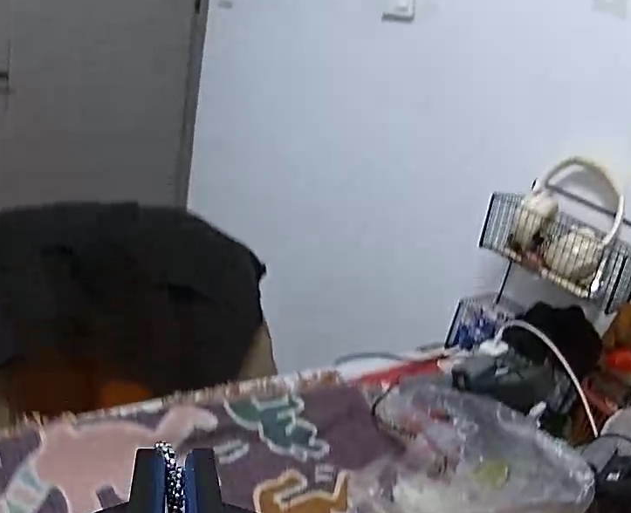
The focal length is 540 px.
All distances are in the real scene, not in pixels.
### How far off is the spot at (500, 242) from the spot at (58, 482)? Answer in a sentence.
The real-world distance between the spot at (58, 482) and the spot at (500, 242) is approximately 74.6 cm.

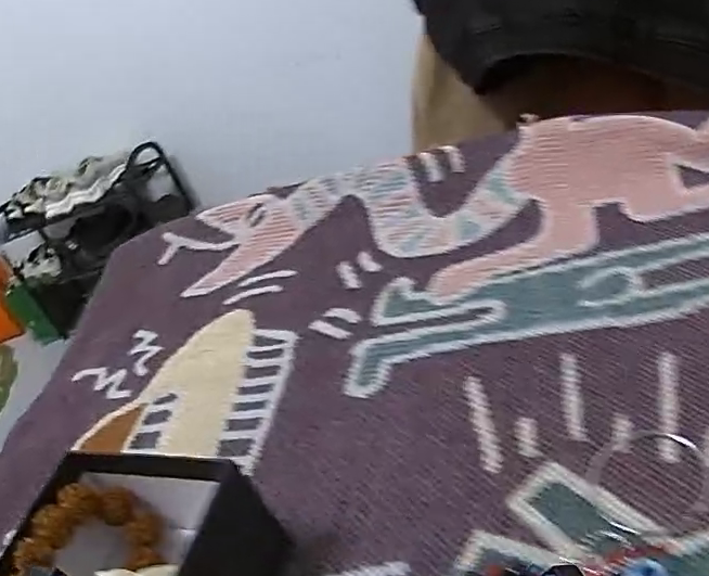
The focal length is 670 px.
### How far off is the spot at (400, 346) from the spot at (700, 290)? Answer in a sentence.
The real-world distance between the spot at (700, 290) and the spot at (400, 346) is approximately 16.4 cm.

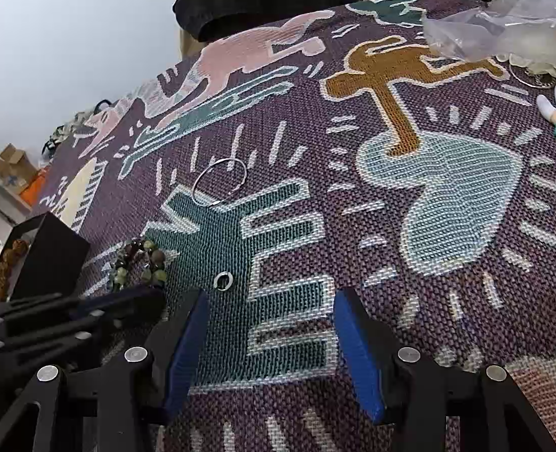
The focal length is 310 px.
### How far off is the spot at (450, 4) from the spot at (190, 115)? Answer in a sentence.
The real-world distance between the spot at (190, 115) and the spot at (450, 4) is approximately 36.7 cm.

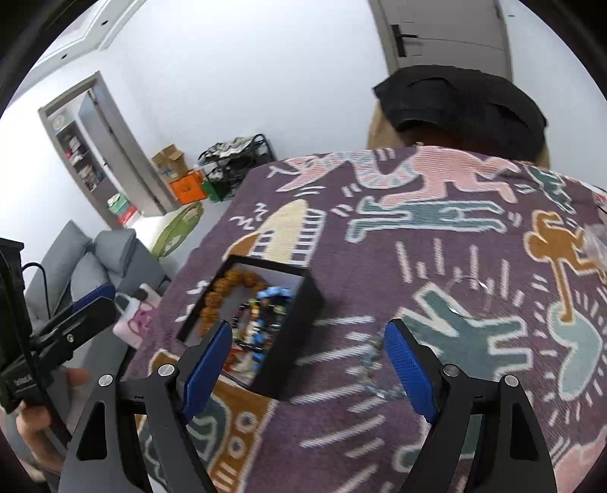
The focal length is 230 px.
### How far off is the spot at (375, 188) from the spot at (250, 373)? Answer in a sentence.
The real-world distance between the spot at (250, 373) and the spot at (375, 188) is approximately 31.2 cm.

